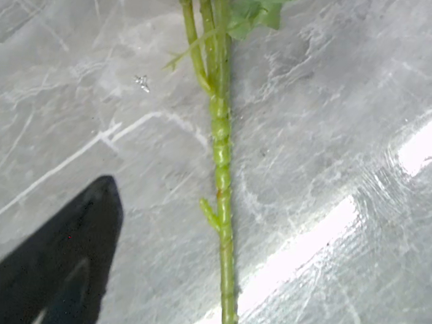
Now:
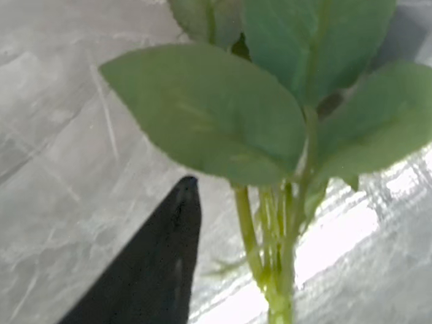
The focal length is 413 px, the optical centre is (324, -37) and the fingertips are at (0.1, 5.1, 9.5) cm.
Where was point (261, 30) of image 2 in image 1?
out of view
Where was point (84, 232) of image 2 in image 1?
[72, 76]
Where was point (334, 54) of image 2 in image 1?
out of view
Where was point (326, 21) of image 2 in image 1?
out of view
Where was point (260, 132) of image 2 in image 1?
out of view
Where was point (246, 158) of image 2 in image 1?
out of view
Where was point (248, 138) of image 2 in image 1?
out of view
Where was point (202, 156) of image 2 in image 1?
out of view
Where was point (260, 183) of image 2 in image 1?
out of view
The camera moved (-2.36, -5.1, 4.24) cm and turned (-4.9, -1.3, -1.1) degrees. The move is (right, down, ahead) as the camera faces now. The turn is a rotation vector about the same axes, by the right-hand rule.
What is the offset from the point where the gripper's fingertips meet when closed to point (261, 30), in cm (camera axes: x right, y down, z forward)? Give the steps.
Same point in image 1: out of view, so can't triangulate
Depth by eye ≈ 8.8 cm
Right of the camera = (x − centre x) × depth ÷ focal length = (261 − 324) × 8.8 ÷ 413 = -1.3 cm
Down from the camera = (y − centre y) × depth ÷ focal length = (30 − (-37)) × 8.8 ÷ 413 = 1.4 cm
Offset = (right, down, depth) − fingertips = (-1.3, 1.4, 8.8) − (0.1, 5.1, 9.5) = (-1.4, -3.7, -0.7) cm
Between the fingers? no
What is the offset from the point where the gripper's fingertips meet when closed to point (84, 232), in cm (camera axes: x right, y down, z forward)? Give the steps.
Same point in image 1: (72, 76)
Lens distortion: small
Without the rotation = (72, 76) rotated by (4.9, 1.3, 1.1) degrees = (88, 33)
Parallax in y = 33 − 232 = -199 px
Pixels from centre = 33 − (-37) = 70 px
Depth = (focal length × move down − pixels from centre × move ahead) ÷ parallax = (413 × (-5.1) − 70 × 4.24) ÷ (-199) = (-2106.3 − 296.8) ÷ (-199) = -2403.1 ÷ (-199) = 12.1 cm
Right of the camera ≈ -7.0 cm
Down from the camera ≈ 7.4 cm
Offset = (right, down, depth) − fingertips = (-7.0, 7.4, 12.1) − (0.1, 5.1, 9.5) = (-7.1, 2.3, 2.6) cm
Between the fingers? no
